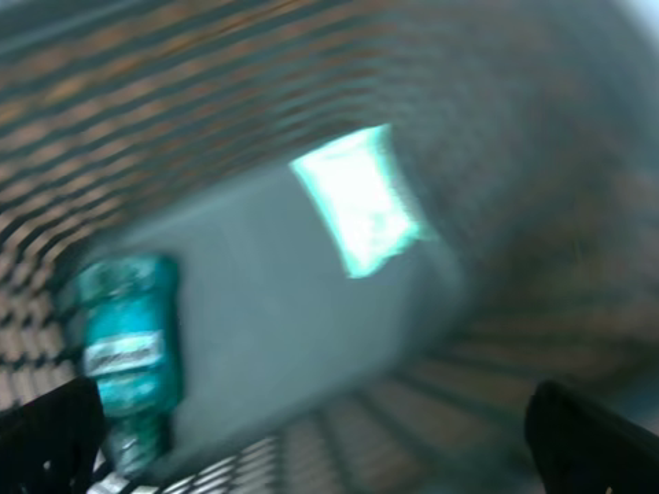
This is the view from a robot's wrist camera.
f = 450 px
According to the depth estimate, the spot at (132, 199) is thirty-seven centimetres from the camera.
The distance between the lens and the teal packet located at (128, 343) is thirty-six centimetres.
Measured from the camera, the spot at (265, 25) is twenty-seven centimetres away.
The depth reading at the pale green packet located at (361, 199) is forty-four centimetres.
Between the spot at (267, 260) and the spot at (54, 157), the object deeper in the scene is the spot at (267, 260).
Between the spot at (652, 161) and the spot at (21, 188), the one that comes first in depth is the spot at (652, 161).
